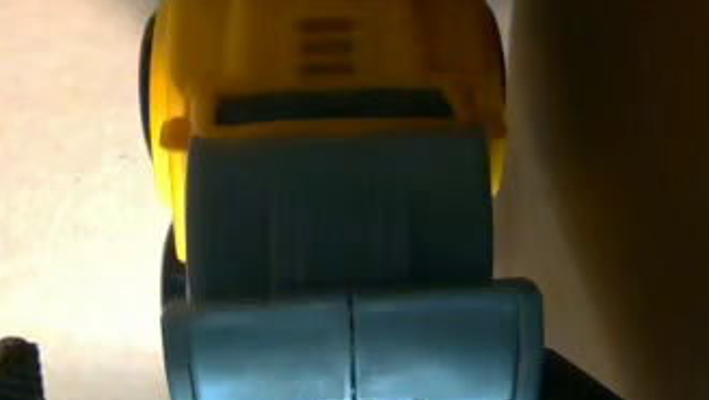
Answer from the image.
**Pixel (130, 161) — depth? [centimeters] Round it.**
around 15 cm

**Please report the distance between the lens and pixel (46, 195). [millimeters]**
around 150 mm

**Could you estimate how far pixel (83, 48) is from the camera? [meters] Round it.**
around 0.14 m

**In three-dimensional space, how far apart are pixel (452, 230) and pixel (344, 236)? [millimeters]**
around 12 mm

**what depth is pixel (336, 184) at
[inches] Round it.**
around 3 in

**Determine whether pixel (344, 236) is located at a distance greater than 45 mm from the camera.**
yes

